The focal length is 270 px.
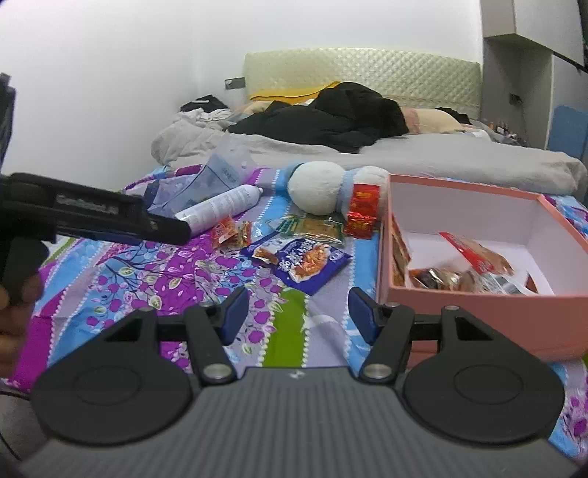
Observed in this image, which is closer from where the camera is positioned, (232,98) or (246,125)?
(246,125)

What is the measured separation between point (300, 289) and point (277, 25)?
2.089 m

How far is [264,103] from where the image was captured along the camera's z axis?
120.9 centimetres

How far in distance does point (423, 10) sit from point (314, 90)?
1.128m

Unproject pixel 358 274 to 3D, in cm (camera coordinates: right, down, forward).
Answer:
(9.3, 7.4, 41.2)

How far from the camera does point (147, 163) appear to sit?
1518 mm

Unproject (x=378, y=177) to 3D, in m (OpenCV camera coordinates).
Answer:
(0.154, -0.096, 0.504)

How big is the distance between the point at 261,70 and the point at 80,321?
2020mm

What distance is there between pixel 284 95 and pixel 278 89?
158 mm

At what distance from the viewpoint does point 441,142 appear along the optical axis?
33.37 inches

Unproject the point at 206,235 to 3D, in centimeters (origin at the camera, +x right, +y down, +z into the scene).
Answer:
(-18.7, 1.7, 53.7)

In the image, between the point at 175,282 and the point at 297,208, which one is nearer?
the point at 175,282

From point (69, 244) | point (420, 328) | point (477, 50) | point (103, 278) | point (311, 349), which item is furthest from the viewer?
point (477, 50)

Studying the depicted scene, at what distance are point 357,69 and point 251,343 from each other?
195.0cm

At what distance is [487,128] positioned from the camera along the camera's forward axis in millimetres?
1306

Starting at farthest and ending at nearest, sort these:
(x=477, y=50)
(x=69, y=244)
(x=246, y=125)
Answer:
1. (x=477, y=50)
2. (x=246, y=125)
3. (x=69, y=244)

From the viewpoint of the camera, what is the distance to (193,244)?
50.6cm

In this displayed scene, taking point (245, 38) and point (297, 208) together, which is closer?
point (297, 208)

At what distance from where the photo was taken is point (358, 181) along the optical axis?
1.696 feet

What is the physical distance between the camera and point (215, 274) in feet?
1.393

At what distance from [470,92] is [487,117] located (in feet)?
0.847

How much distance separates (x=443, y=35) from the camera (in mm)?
1468

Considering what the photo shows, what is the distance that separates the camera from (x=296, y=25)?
1659mm
